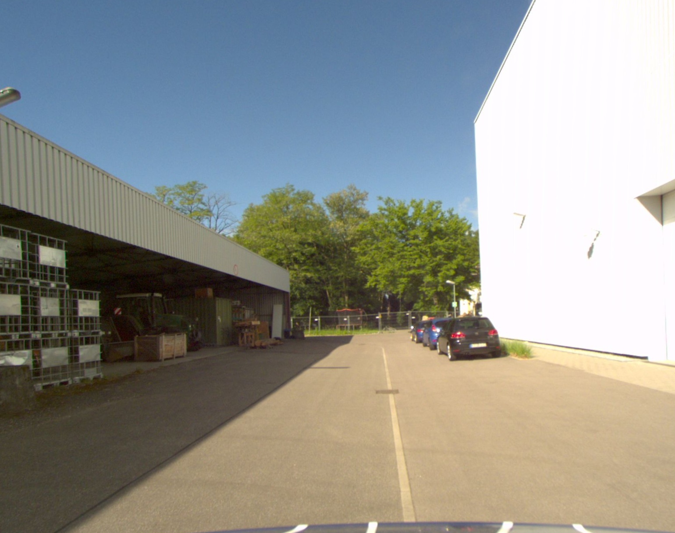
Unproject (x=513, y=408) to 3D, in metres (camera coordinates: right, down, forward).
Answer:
(3.11, 2.48, 6.47)

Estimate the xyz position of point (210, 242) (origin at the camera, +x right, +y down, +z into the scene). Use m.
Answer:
(-5.43, -0.93, 18.48)

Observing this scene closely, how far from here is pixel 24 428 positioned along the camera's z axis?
6.53 metres

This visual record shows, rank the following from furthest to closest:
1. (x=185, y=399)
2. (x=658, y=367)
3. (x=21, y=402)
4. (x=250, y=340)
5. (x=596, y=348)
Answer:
(x=250, y=340), (x=596, y=348), (x=658, y=367), (x=185, y=399), (x=21, y=402)

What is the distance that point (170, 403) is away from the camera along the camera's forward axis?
819 centimetres

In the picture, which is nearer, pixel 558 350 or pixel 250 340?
pixel 558 350

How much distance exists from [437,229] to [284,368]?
33.4 metres

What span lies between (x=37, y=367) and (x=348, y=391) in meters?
7.58

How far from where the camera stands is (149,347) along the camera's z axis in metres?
15.3

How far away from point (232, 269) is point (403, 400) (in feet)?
47.8

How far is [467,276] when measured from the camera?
43.8 m

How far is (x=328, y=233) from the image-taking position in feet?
146

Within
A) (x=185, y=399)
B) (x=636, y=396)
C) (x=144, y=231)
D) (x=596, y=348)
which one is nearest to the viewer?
(x=636, y=396)

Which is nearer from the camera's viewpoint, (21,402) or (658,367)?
(21,402)

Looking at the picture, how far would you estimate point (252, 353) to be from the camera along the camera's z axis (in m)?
19.9

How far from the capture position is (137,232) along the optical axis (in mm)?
13143

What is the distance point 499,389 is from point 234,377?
24.3ft

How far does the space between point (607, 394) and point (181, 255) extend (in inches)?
563

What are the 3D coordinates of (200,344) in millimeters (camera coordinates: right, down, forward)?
(-6753, 3989, 20476)

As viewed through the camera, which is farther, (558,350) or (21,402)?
(558,350)

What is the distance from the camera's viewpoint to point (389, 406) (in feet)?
24.8

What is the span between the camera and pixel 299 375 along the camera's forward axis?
11526 millimetres

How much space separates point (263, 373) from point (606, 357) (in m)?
10.7
